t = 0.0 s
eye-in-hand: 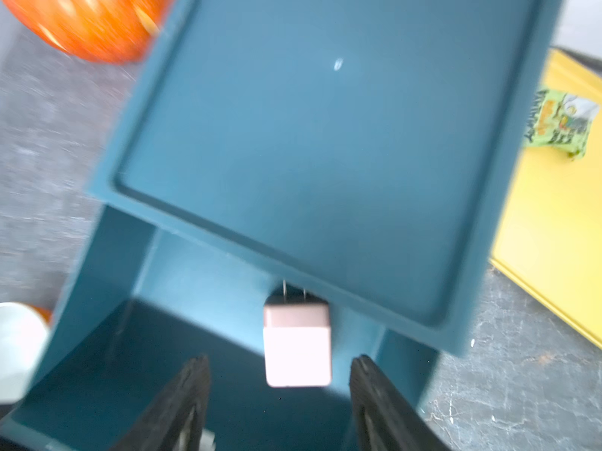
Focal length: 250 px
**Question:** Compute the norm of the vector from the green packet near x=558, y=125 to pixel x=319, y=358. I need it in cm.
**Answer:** 42.6 cm

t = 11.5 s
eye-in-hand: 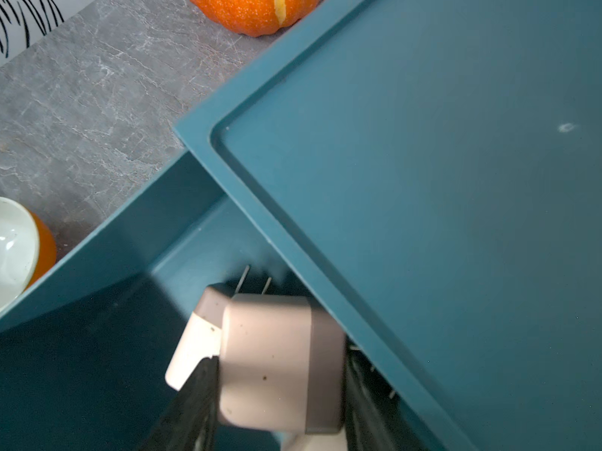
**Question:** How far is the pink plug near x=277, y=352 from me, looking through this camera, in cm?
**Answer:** 8.5 cm

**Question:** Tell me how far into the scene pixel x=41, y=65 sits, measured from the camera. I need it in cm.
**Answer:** 32.6 cm

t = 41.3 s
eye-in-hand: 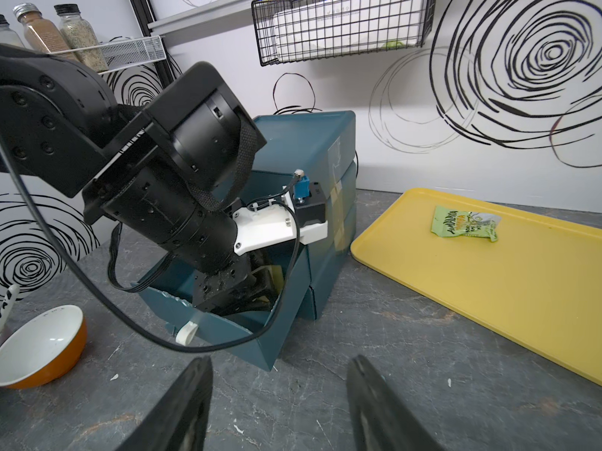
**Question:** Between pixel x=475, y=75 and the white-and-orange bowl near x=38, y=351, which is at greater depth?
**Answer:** pixel x=475, y=75

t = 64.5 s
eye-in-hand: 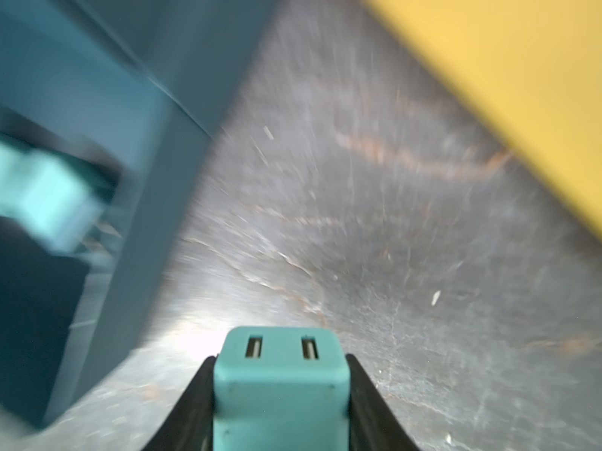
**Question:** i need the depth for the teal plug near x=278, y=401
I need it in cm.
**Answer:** 7.3 cm

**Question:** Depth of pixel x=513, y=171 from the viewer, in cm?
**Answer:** 16.8 cm

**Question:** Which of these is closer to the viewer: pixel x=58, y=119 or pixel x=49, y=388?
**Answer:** pixel x=49, y=388

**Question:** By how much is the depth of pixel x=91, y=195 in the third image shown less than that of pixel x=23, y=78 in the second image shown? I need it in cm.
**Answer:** 16.1 cm

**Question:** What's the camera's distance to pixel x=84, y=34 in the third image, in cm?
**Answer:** 49.9 cm

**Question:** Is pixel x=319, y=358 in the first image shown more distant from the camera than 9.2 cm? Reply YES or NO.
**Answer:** YES

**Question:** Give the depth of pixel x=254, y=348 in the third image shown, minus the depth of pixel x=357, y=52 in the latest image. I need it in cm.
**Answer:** 7.0 cm

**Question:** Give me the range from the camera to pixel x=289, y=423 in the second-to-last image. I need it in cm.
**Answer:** 28.4 cm

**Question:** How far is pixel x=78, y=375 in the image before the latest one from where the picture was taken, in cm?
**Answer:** 34.8 cm

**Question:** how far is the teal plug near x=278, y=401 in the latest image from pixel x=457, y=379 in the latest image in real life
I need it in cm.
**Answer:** 14.6 cm

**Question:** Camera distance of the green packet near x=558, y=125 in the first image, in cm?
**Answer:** 35.6 cm

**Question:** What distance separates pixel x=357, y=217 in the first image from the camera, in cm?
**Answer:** 11.6 cm

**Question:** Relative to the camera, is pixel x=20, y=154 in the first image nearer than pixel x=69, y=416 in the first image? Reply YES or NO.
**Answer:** NO

